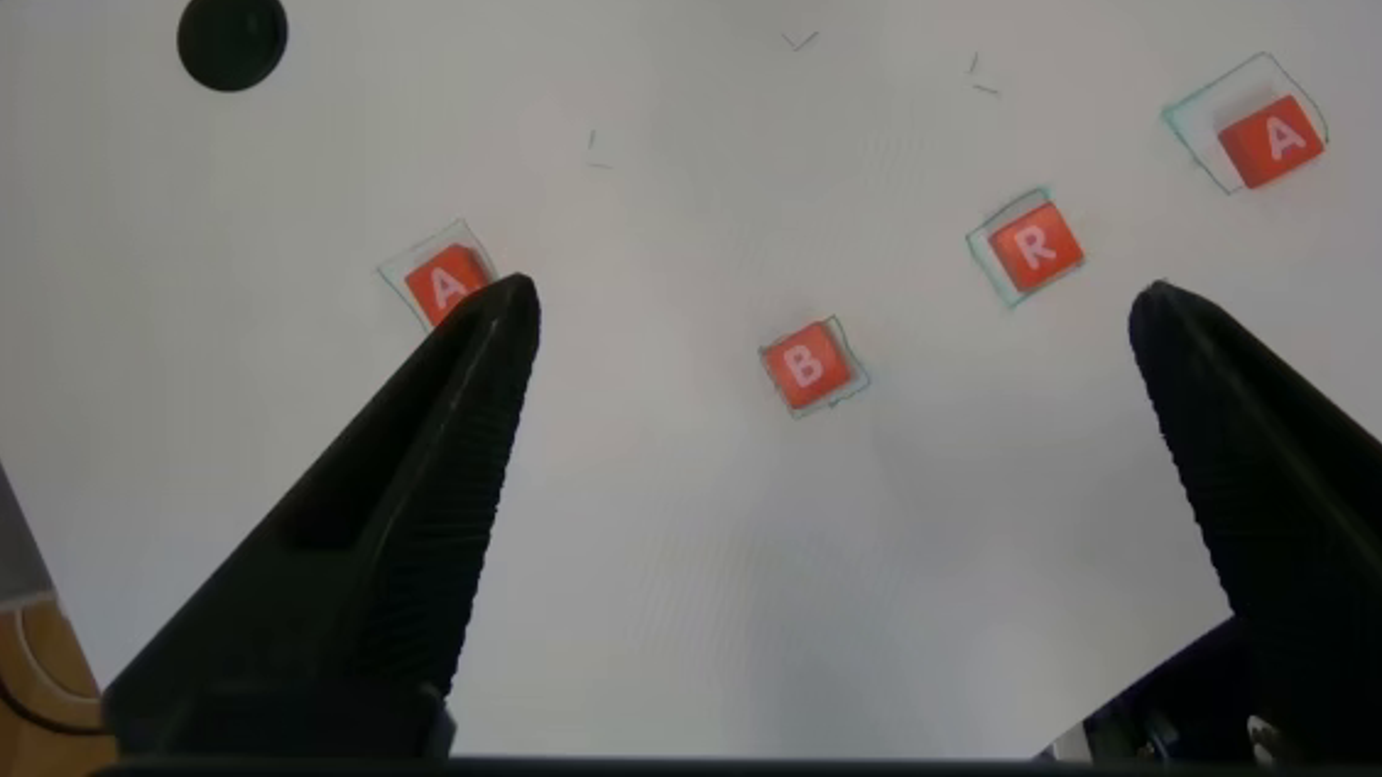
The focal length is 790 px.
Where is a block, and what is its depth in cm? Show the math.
Position in the image: (1268, 140)
Opposite edges: (1255, 113), (1286, 169)
Apparent span = sqrt((1286 - 1255)^2 + (169 - 113)^2) = 64 px
Real span: about 2.8 cm
Depth = focal length * real span / apparent span = 790 * 2.8 / 64 = 34.6 cm
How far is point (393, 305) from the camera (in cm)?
38.3
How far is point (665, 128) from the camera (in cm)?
37.9
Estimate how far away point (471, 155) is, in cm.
38.5
